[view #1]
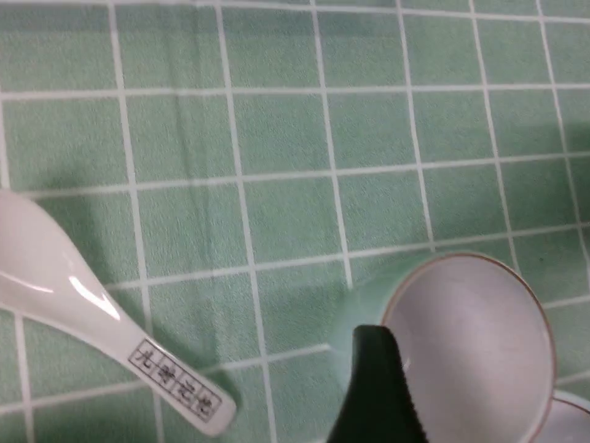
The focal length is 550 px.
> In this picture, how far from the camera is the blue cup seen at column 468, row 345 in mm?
241 mm
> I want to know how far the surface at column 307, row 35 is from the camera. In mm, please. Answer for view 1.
261 mm
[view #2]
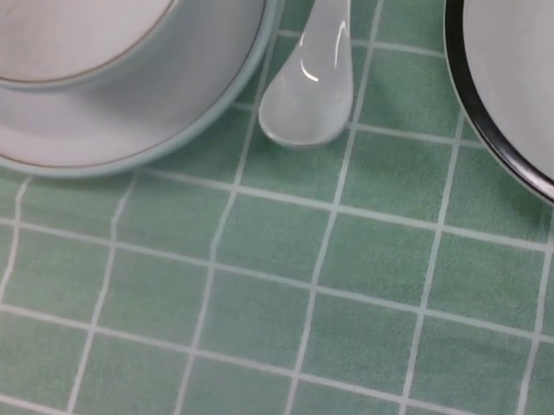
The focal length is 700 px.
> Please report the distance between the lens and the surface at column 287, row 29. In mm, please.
345 mm
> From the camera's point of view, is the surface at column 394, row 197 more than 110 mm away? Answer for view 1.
yes
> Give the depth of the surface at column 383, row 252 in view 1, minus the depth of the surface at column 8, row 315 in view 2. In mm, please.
-81 mm
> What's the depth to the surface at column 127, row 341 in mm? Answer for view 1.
214 mm
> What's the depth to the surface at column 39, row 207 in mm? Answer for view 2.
351 mm
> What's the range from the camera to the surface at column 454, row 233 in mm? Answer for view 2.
305 mm
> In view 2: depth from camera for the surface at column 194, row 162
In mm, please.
339 mm
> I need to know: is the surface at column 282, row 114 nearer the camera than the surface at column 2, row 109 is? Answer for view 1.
no
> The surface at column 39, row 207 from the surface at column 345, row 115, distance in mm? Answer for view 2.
153 mm
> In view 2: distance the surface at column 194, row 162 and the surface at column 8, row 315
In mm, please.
110 mm
